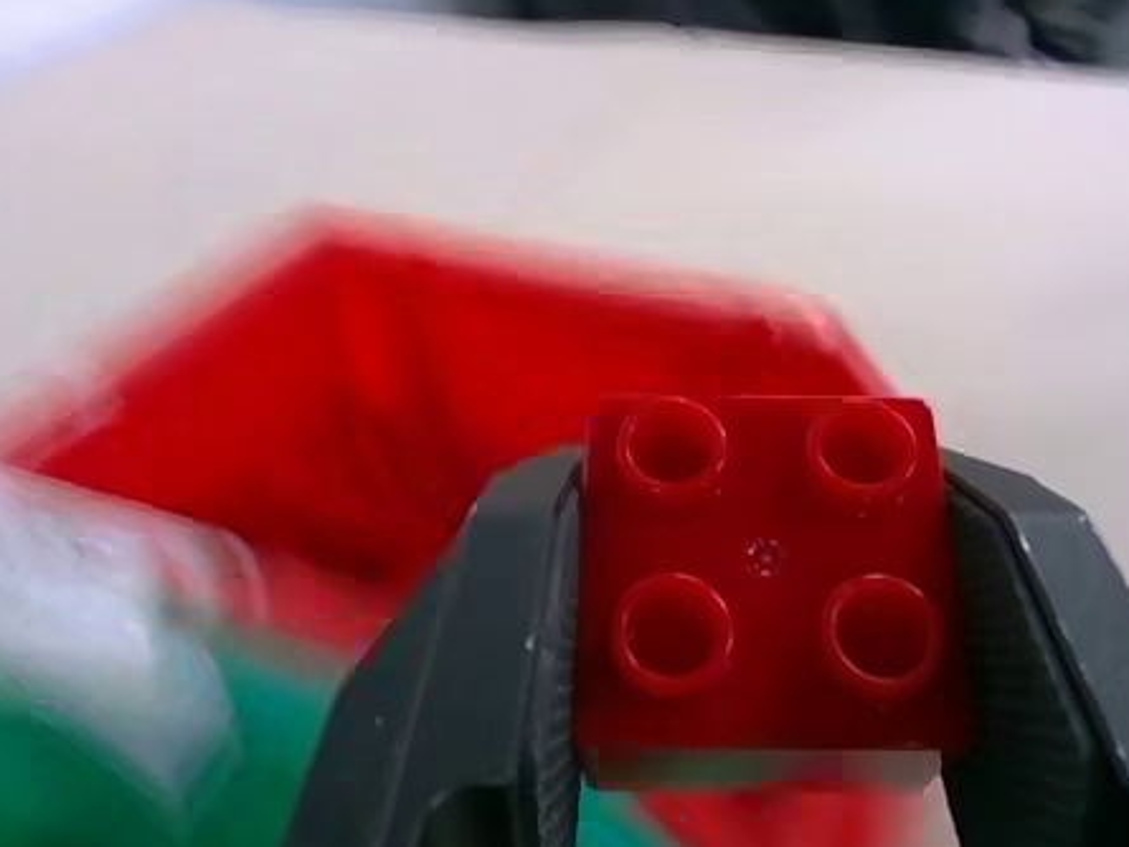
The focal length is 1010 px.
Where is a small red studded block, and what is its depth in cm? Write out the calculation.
Location: (767, 584)
Edge pixels: (742, 397), (774, 751)
Apparent span = sqrt((774 - 742)^2 + (751 - 397)^2) = 355 px
Actual span ≈ 3.2 cm
Distance = focal length * actual span / apparent span = 1010 * 3.2 / 355 = 9.1 cm
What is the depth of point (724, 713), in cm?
8.1
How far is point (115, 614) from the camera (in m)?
0.159
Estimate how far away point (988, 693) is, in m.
0.076
